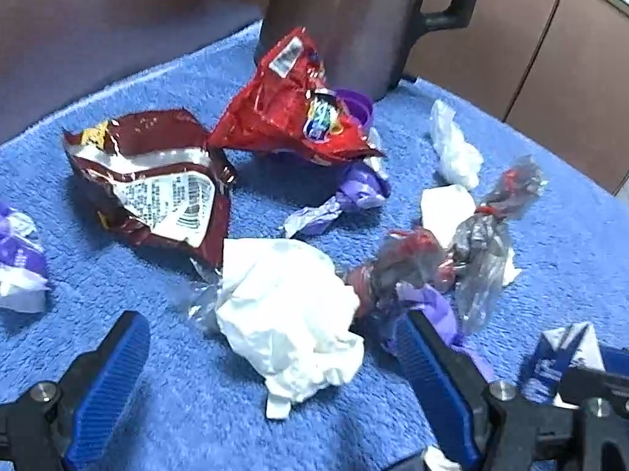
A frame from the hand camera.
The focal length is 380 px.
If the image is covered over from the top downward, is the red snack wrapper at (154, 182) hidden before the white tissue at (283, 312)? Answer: yes
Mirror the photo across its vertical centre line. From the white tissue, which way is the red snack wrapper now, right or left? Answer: right
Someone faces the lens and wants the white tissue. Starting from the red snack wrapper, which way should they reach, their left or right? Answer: left
